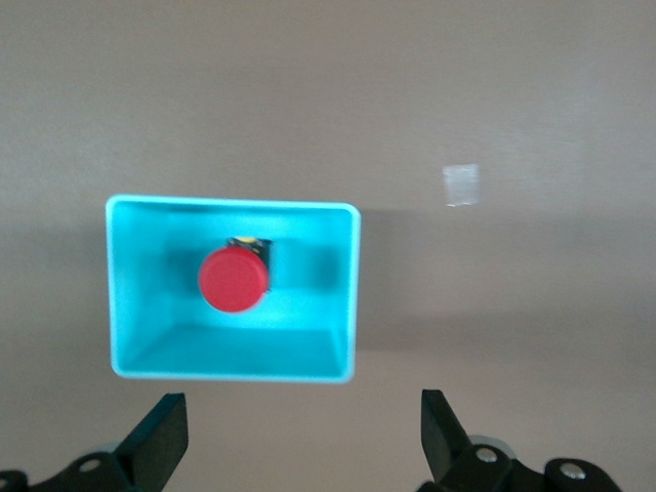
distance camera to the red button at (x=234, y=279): 235 millimeters
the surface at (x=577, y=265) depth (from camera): 310 millimeters
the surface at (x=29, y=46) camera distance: 281 millimeters
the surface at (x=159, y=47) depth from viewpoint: 284 millimeters
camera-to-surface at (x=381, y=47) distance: 287 millimeters
